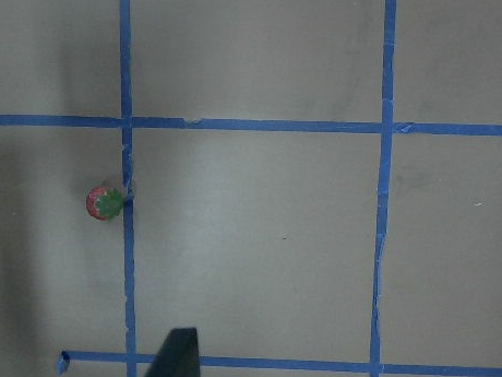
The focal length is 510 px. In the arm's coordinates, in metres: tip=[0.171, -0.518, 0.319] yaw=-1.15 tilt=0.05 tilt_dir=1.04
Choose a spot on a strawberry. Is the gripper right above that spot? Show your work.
Strawberry: pixel (105, 201)
Spot straight below the gripper: (337, 194)
Offset right in the image ≈ -0.209 m
Offset up in the image ≈ 0.000 m
Image right, in the arm's axes = (cos(yaw), sin(yaw)) = (cos(-1.15), sin(-1.15)) = (0.408, -0.913)
Image up, in the arm's axes = (-sin(yaw), cos(yaw)) = (0.913, 0.408)
Move = offset right · image right + offset up · image up = -0.209 · (0.408, -0.913) + 0.000 · (0.913, 0.408) = (-0.085, 0.191) m
Goal = tip + move = (0.171, -0.518) + (-0.085, 0.191) = (0.086, -0.327) m
Distance to move = √((-0.085)² + 0.191²) = 0.209 m
Lined up (within 0.02 m)? 0.209 ≥ 0.02, so no
